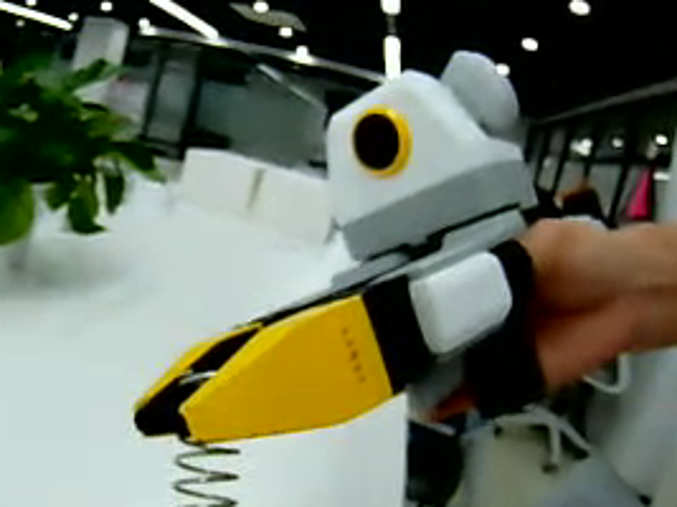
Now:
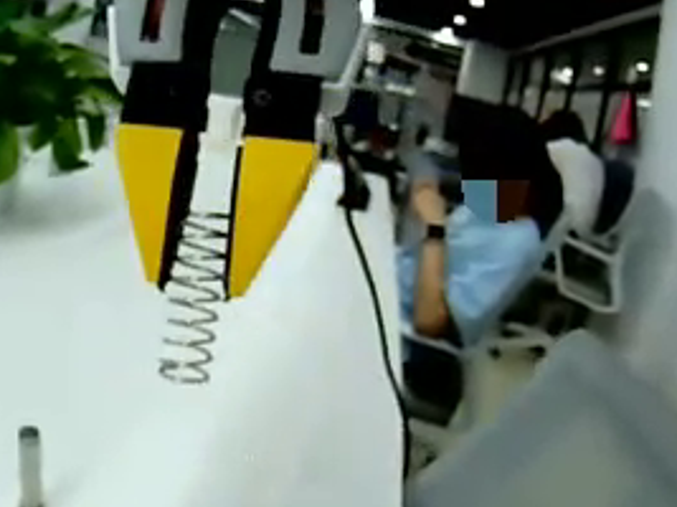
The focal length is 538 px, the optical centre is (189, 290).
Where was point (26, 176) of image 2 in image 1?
[39, 232]
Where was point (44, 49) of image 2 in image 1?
[66, 108]
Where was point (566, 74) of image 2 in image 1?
[585, 146]
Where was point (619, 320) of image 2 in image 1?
[624, 400]
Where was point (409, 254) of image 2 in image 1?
hidden
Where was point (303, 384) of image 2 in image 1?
[304, 482]
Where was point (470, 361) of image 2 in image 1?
[472, 443]
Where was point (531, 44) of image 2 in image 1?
[554, 114]
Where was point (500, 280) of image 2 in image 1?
hidden
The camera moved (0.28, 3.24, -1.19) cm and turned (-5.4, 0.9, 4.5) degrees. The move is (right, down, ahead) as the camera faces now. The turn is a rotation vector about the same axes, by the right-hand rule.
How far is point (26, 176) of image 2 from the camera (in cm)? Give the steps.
Same point in image 1: (39, 232)
Lens distortion: too large to triangulate
Depth ~ 94.9 cm
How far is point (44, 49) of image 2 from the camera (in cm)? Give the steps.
Same point in image 1: (66, 108)
Lens distortion: too large to triangulate
Depth ~ 60.5 cm
